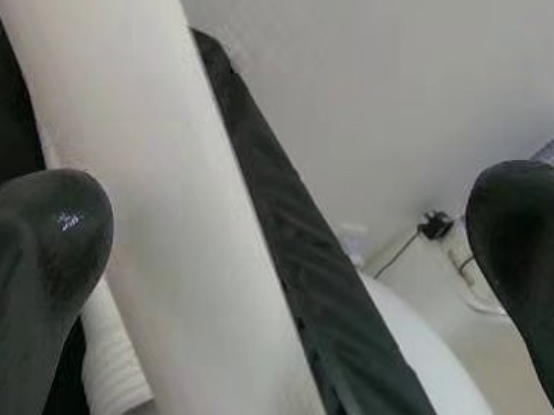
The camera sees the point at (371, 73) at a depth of 855 mm.
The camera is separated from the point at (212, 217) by 113 mm.
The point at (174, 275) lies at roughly 112 mm from the camera.
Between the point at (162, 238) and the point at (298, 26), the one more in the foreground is the point at (162, 238).
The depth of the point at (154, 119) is 108 mm.
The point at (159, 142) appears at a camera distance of 109 mm.
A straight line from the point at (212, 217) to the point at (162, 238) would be 10 mm long.
